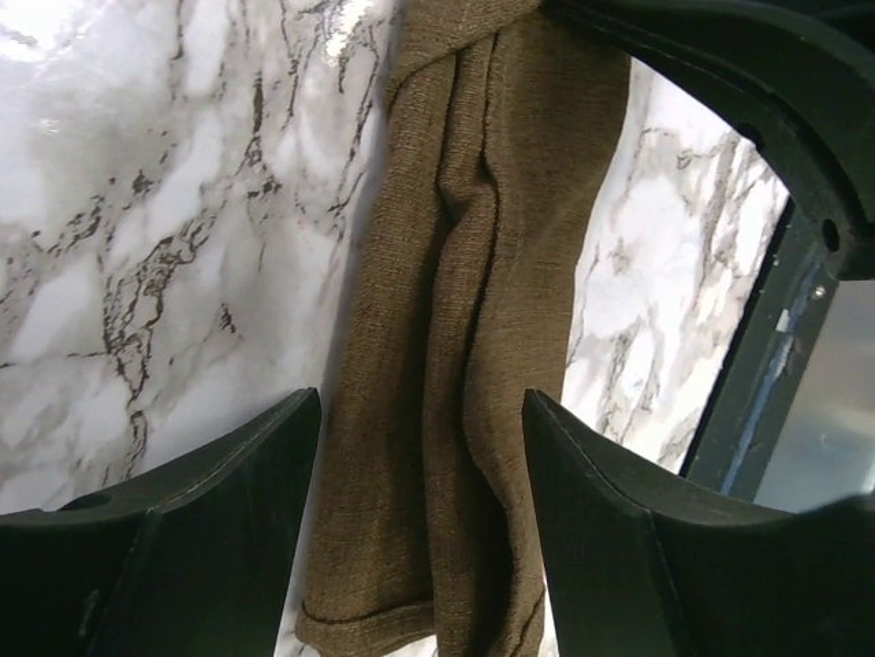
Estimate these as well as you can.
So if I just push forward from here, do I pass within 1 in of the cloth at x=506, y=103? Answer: no
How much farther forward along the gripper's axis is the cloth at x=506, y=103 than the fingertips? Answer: 7 cm
